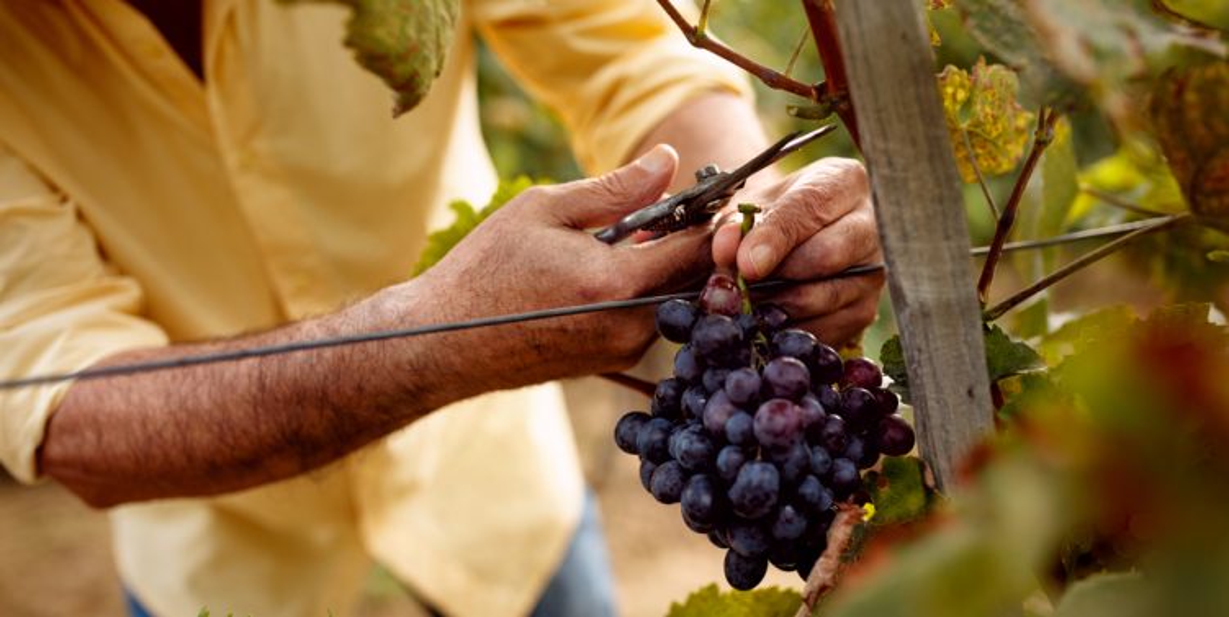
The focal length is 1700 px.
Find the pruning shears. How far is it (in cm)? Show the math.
Pixel: (704, 192)
Edges: (606, 243), (835, 125)
Apparent span = sqrt((835 - 606)^2 + (243 - 125)^2) = 258 px
True span: about 12.5 cm
Depth = focal length * true span / apparent span = 1700 * 12.5 / 258 = 82.4 cm
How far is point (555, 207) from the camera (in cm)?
91.4
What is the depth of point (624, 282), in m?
0.875
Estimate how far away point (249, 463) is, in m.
1.116
